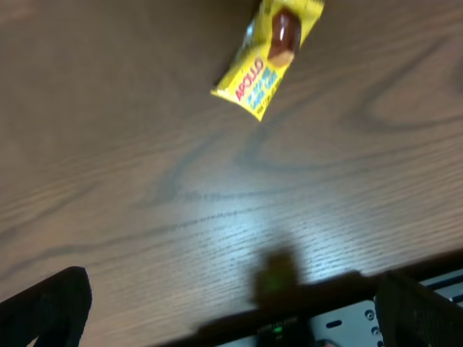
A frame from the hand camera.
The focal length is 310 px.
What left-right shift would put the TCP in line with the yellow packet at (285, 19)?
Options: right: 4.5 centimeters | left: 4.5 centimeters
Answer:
right: 4.5 centimeters
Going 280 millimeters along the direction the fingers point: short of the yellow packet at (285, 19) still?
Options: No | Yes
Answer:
No
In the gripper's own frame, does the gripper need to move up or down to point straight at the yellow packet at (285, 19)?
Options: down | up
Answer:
up
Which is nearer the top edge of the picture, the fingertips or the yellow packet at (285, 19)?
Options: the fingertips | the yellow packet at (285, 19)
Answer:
the yellow packet at (285, 19)
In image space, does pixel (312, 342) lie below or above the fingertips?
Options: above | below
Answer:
below
